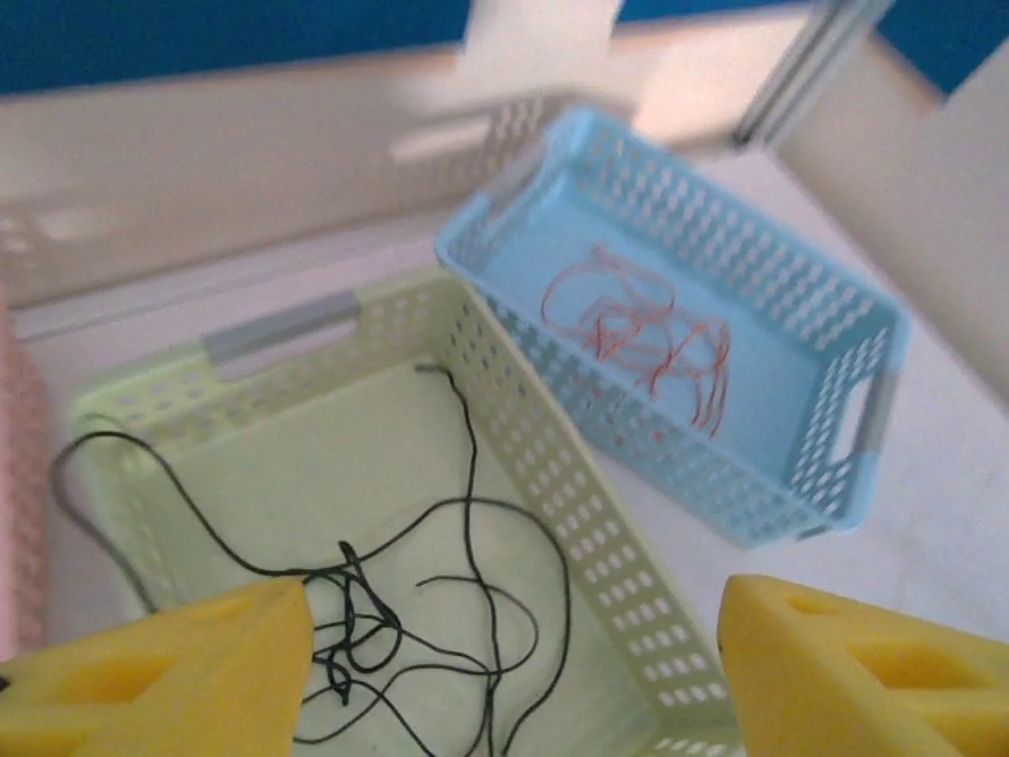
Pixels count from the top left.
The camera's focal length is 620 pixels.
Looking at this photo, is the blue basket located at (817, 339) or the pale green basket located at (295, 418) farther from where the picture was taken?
the blue basket
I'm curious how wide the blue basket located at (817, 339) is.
0.294 metres
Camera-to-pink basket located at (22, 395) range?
0.297 metres
